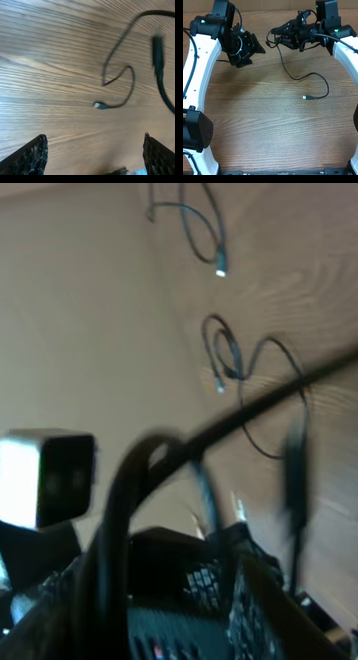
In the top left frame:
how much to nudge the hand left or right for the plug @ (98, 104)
0.2 cm to the right.
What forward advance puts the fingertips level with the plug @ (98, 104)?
About 25.7 cm.
